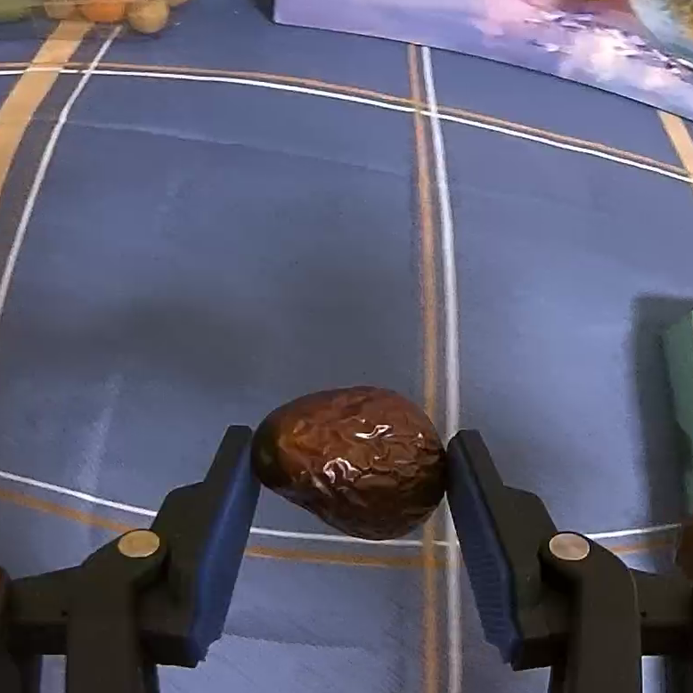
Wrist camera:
What's the grasp width for the large wrinkled brown date at (x=354, y=455)? Roughly is fine. Reply in plain English.
I'd estimate 40 mm.
